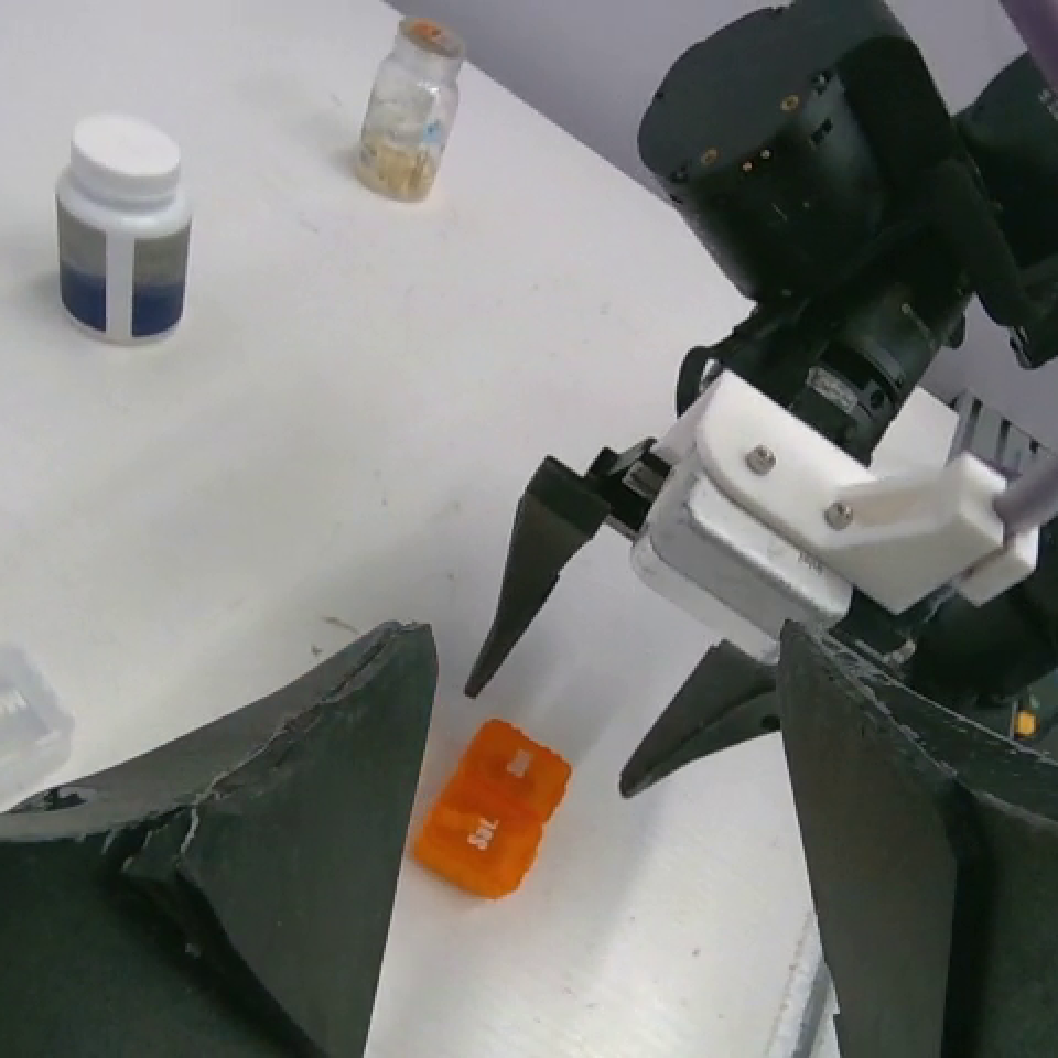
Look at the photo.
<question>Work out how long the bottle at <122, 203> is. Use cm. Tell me briefly.</question>
<answer>Looks like 9.4 centimetres.</answer>
<question>In this picture, how far from the camera is the bottle at <122, 203> (cm)? Tell me briefly.</question>
<answer>34.2 centimetres from the camera.</answer>
